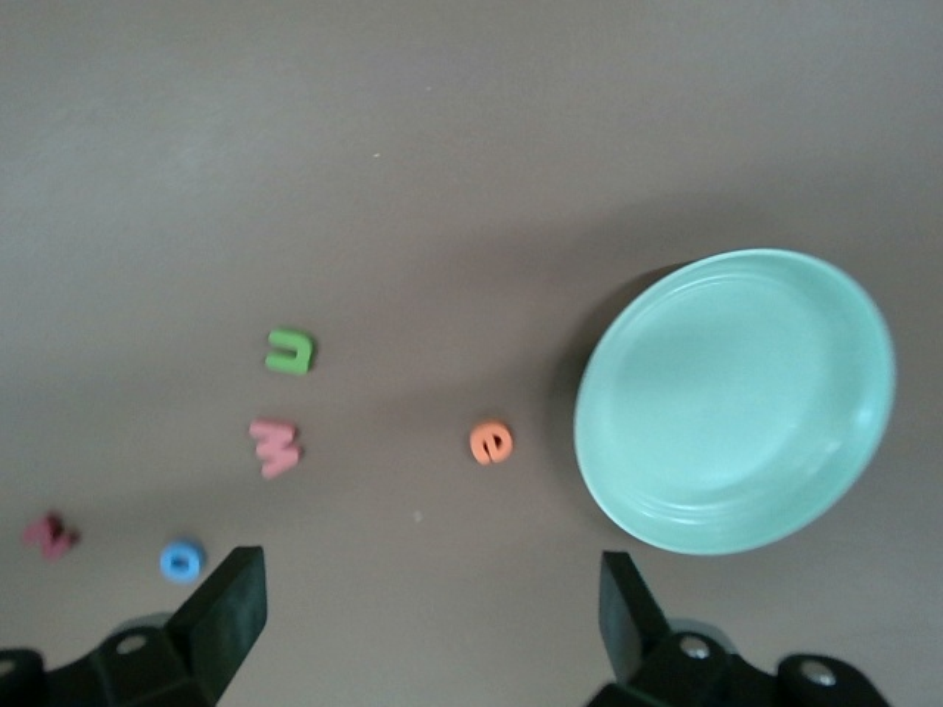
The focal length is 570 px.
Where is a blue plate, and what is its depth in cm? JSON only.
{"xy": [734, 401], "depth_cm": 36.4}
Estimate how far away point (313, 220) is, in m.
0.314
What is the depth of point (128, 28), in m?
0.280
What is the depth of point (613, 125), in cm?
31.3
